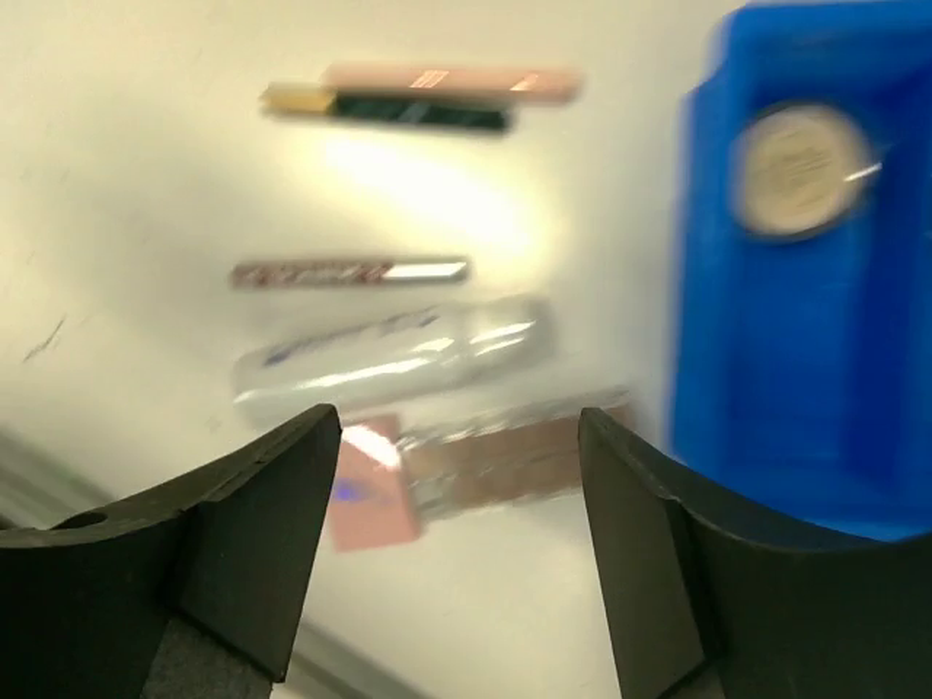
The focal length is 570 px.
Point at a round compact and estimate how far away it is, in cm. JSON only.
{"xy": [807, 168], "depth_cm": 24.8}
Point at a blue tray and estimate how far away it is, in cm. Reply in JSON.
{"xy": [804, 399], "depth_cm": 28.7}
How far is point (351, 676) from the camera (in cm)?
35.5
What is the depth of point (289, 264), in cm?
32.0
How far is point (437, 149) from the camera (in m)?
0.30
